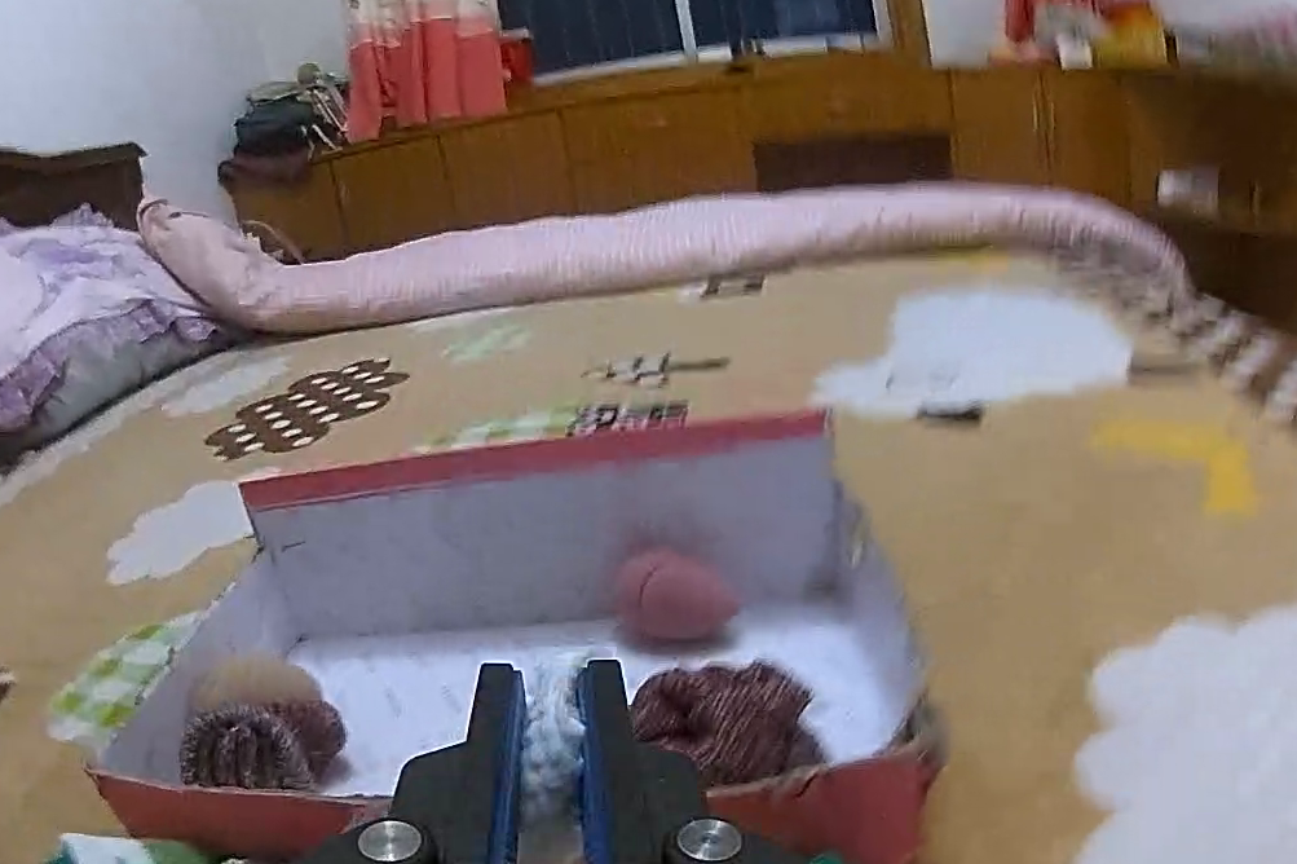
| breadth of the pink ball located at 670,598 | 51mm |
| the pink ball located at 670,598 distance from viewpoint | 318mm |
